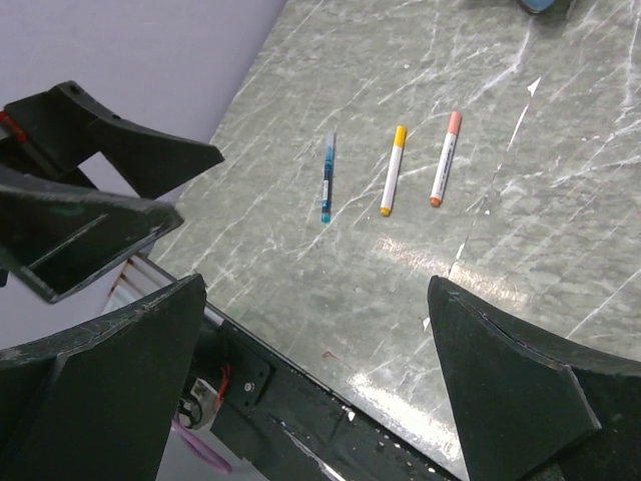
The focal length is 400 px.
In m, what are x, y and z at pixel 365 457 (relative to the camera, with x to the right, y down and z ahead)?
(0.039, 0.227, 0.406)

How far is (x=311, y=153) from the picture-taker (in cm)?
58.8

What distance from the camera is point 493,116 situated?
465 millimetres

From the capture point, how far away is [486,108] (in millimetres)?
472

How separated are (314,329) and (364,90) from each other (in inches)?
13.73

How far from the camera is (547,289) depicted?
0.378m

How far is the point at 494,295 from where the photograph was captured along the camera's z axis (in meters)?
0.400

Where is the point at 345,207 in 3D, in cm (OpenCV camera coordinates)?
(2.3, -4.1, 52.6)

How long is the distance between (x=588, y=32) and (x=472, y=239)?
0.273 m

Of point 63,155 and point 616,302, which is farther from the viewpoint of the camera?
point 616,302

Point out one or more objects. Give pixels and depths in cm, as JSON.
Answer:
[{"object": "grey table", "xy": [561, 230], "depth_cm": 38.9}, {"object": "yellow-ended pen", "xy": [393, 170], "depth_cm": 50.0}, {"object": "blue pen", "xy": [328, 180], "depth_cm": 55.5}, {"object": "orange-ended pen", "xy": [446, 161], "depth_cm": 46.7}]

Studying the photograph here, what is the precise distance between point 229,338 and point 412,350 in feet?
0.834

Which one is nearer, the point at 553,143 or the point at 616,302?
the point at 616,302

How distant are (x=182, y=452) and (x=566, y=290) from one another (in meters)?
0.506

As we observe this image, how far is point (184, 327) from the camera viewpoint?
0.131 m

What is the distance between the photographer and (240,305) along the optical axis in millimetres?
560

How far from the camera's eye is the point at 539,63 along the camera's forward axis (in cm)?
45.8

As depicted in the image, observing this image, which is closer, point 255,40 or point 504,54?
point 504,54
